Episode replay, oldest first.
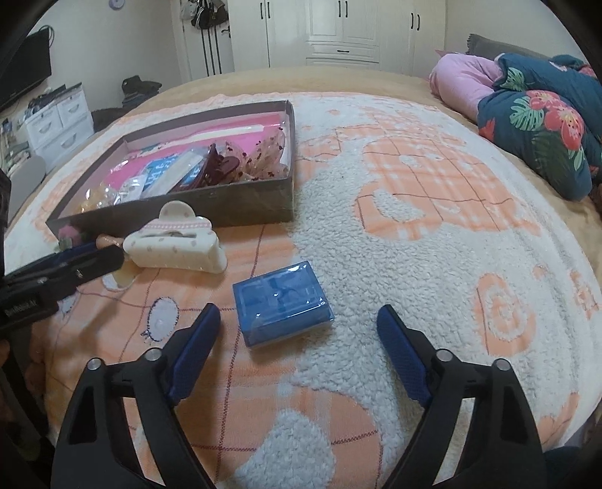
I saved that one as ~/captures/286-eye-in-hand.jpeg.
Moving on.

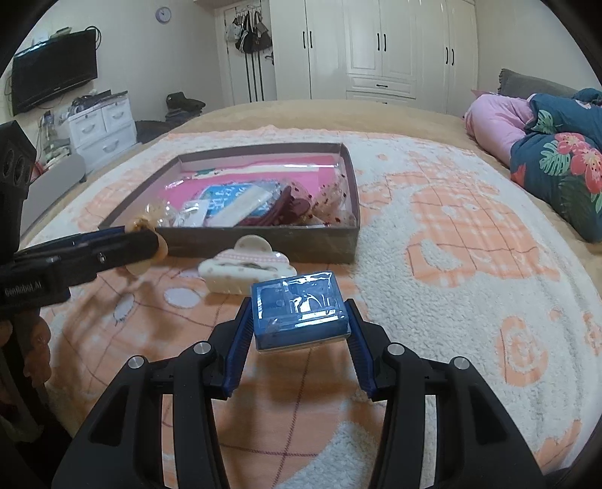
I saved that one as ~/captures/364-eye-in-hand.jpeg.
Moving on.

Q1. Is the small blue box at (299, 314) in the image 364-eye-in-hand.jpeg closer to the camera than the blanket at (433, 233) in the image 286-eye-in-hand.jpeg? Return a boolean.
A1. True

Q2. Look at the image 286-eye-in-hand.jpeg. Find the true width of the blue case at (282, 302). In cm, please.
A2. Approximately 4.0cm

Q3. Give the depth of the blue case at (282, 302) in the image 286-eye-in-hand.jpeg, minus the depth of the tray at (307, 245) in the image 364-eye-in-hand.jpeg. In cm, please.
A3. -8.7cm

